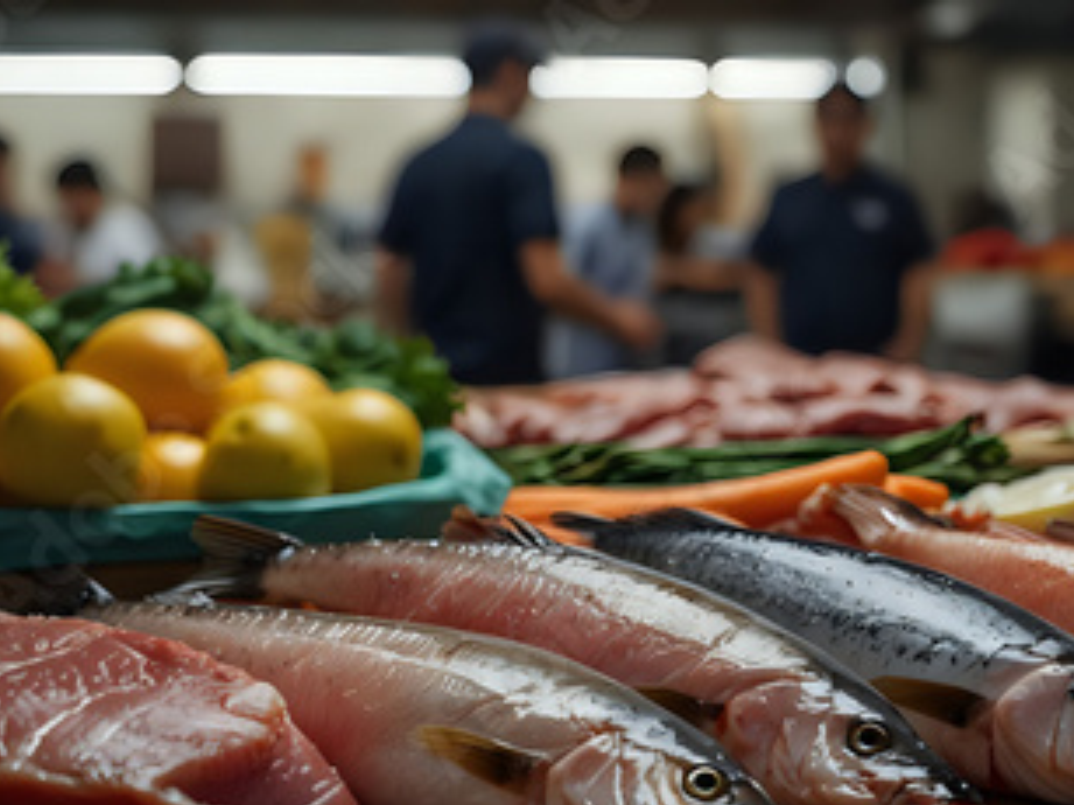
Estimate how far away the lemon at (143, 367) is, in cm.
259.0
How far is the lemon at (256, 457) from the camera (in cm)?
247.5
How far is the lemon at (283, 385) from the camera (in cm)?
275.0
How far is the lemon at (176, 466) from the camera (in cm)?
251.0
